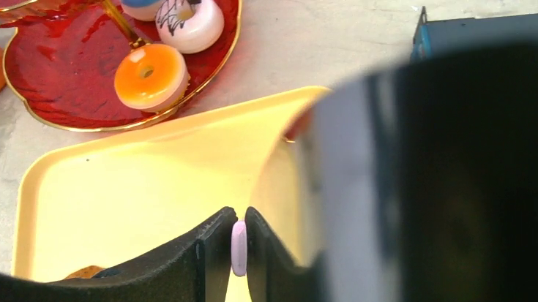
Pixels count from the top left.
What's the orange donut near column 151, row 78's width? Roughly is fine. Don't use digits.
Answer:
Seven centimetres.
